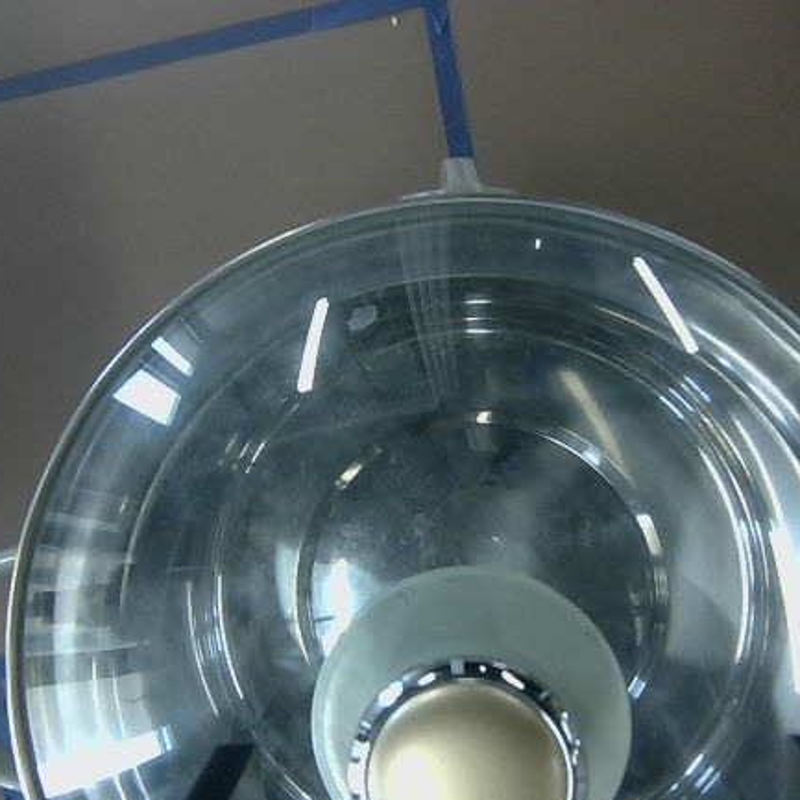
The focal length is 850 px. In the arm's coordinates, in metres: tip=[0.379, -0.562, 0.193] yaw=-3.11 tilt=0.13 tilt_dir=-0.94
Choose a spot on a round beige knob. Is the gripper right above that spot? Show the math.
Round beige knob: at (470, 780)
Going straight down, the gripper lands at: (516, 758)
Offset right in the picture ≈ -0.008 m
Offset up in the picture ≈ -0.002 m
Picture right, in the arm's axes = (cos(yaw), sin(yaw)) = (cos(-3.11), sin(-3.11)) = (-1.000, -0.032)
Picture up, in the arm's axes = (-sin(yaw), cos(yaw)) = (0.032, -1.000)
Move = offset right × picture right + offset up × picture up = -0.008 × (-1.000, -0.032) + (-0.002) × (0.032, -1.000) = (0.008, 0.002) m
New position = tip + move = (0.379, -0.562) + (0.008, 0.002) = (0.387, -0.560) m
Length of the move = √(0.008² + 0.002²) = 0.008 m
Lined up (within 0.02 m)? 0.008 < 0.02, so yes
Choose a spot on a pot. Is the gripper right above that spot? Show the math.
Pot: at (477, 507)
Going straight down, the gripper lands at: (516, 758)
Offset right in the picture ≈ -0.013 m
Offset up in the picture ≈ 0.038 m
Picture right, in the arm's axes = (cos(yaw), sin(yaw)) = (cos(-3.11), sin(-3.11)) = (-1.000, -0.032)
Picture up, in the arm's axes = (-sin(yaw), cos(yaw)) = (0.032, -1.000)
Move = offset right × picture right + offset up × picture up = -0.013 × (-1.000, -0.032) + 0.038 × (0.032, -1.000) = (0.014, -0.038) m
New position = tip + move = (0.379, -0.562) + (0.014, -0.038) = (0.393, -0.600) m
Length of the move = √(0.014² + (-0.038)²) = 0.040 m
Lined up (within 0.02 m)? 0.040 ≥ 0.02, so no
